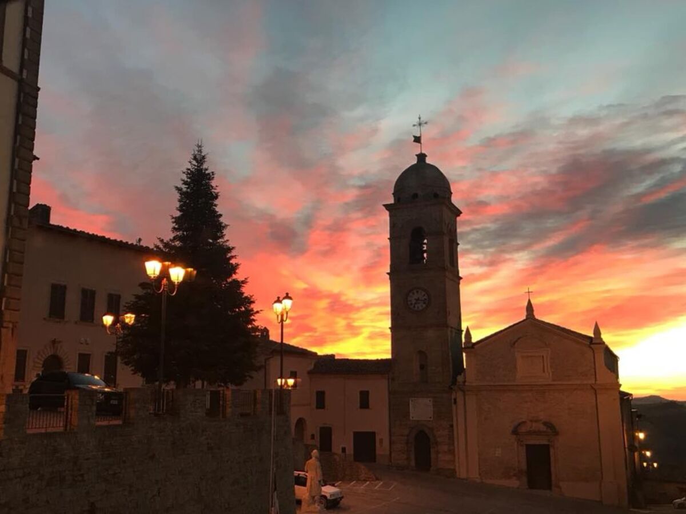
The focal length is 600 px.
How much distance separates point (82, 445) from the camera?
47.6ft

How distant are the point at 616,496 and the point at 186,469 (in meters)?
31.9

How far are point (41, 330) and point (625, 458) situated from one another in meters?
36.7

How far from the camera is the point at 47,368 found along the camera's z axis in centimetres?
3019

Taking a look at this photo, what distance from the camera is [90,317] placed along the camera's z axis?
32562 millimetres

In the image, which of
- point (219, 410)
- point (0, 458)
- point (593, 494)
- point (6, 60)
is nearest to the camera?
point (0, 458)

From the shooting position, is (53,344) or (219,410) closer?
(219,410)

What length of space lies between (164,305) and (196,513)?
21.2 ft

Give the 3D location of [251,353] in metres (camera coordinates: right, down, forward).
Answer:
(-4.49, 4.72, 29.53)

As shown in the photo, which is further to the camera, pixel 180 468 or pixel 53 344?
pixel 53 344

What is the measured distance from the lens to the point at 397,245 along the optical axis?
49.5m

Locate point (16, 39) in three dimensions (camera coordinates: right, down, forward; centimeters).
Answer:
(-888, -593, 1639)

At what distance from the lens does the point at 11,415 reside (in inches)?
506

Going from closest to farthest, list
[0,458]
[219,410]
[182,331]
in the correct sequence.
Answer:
[0,458]
[219,410]
[182,331]

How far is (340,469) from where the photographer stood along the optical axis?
40.9 meters

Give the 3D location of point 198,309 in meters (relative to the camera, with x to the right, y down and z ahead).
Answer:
(-6.81, 2.46, 28.33)

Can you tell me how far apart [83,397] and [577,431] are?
35659 millimetres

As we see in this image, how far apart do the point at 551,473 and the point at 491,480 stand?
4188mm

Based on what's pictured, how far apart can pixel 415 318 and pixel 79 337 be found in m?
25.4

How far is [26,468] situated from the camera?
13.0m

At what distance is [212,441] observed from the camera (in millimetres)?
19828

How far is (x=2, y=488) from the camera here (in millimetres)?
12445

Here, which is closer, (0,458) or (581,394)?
(0,458)
